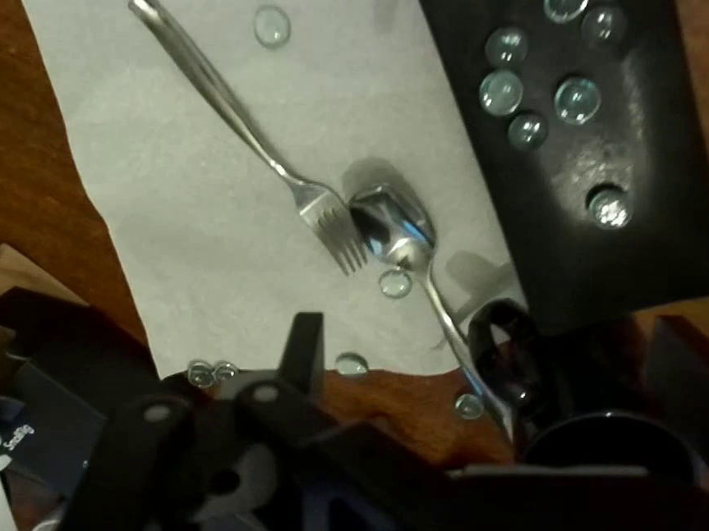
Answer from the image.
### Range to the black cup at pixel (582,396)? Tell me briefly.
Depth: 27.1 centimeters.

### Is point (683,57) nearer to the point the photo was taken from than point (448,129)?
Yes.

### What's the camera's distance to point (651,378)? Tell me briefly.
Roughly 15.8 centimeters from the viewpoint.

